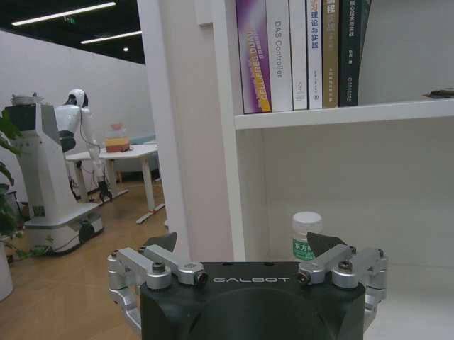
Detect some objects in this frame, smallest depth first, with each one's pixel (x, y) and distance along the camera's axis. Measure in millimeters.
- black book: [354, 13]; 351 mm
- white book: [297, 10]; 368 mm
- white pill bottle: [303, 222]; 369 mm
- brown book: [330, 78]; 376 mm
- white book: [277, 11]; 378 mm
- white book: [316, 94]; 386 mm
- purple book: [251, 14]; 389 mm
- white humanoid robot: [58, 222]; 2273 mm
- small black object: [86, 232]; 2531 mm
- white table: [142, 152]; 2951 mm

